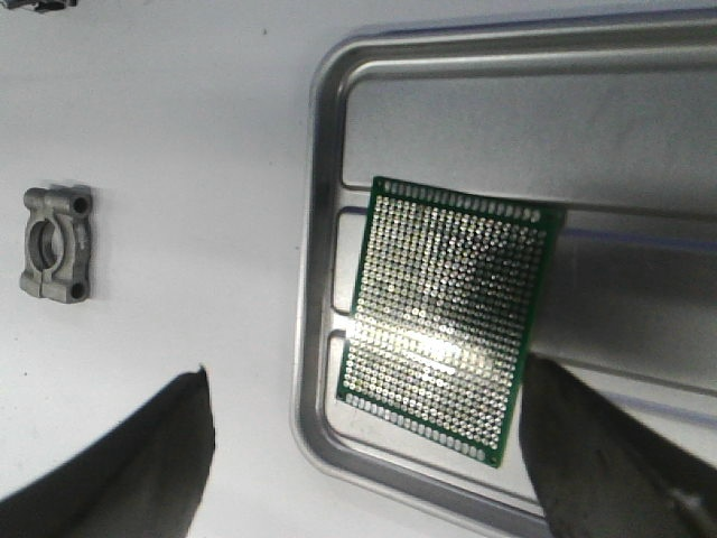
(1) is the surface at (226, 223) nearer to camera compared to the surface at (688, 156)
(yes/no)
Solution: No
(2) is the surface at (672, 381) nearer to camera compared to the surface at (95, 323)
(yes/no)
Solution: Yes
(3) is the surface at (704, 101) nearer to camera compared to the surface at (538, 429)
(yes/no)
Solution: No
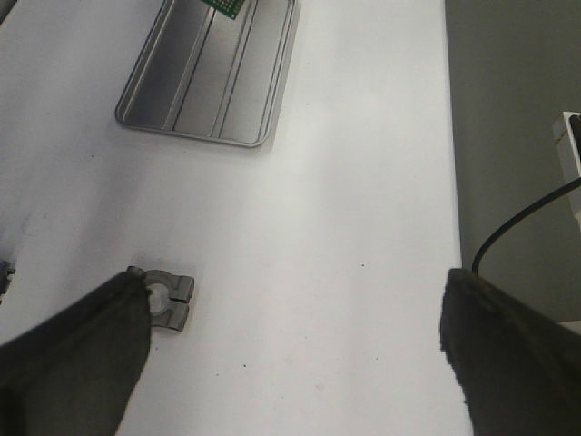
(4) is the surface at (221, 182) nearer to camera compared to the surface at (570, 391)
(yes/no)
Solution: No
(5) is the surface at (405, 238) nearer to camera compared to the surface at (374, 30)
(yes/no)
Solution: Yes
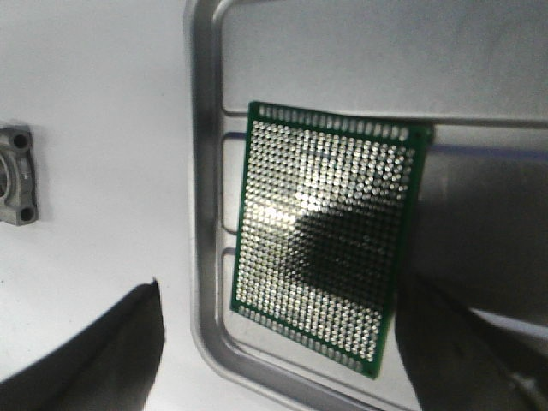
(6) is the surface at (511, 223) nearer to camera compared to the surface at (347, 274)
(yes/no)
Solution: Yes
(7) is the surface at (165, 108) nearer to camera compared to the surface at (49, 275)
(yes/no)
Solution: Yes
